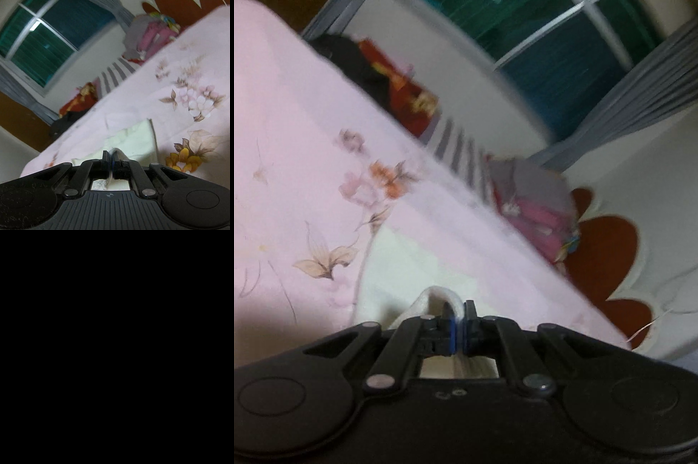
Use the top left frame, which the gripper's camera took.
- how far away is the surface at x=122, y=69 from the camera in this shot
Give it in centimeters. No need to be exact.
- ~138 centimeters
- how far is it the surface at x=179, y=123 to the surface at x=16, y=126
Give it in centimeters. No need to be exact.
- ~262 centimeters
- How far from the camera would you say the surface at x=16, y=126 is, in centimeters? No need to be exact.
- ~194 centimeters
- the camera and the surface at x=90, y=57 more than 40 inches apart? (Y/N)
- Y
